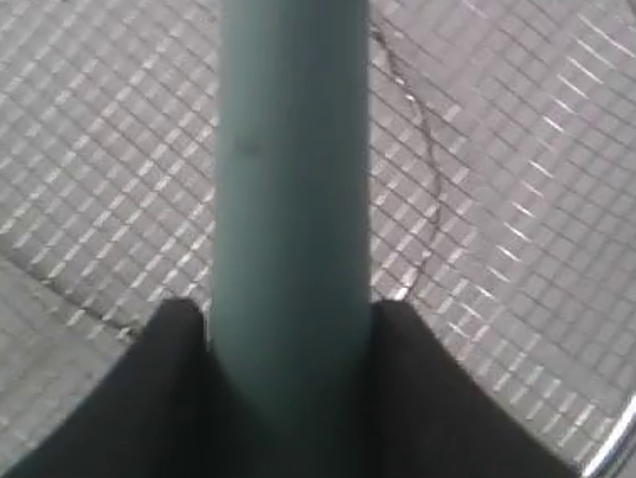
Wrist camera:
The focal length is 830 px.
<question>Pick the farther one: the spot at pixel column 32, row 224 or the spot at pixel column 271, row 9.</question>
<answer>the spot at pixel column 32, row 224</answer>
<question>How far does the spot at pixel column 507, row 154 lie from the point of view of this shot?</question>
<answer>around 23.4 cm</answer>
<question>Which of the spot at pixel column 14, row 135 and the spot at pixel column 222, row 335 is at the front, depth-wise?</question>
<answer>the spot at pixel column 222, row 335</answer>
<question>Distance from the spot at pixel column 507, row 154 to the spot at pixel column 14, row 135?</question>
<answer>around 14.1 cm</answer>
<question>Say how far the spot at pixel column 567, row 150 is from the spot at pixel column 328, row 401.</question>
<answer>around 15.9 cm</answer>
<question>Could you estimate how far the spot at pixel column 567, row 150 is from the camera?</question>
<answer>around 23.9 cm</answer>
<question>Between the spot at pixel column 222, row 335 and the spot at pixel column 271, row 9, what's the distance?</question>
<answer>around 4.1 cm</answer>
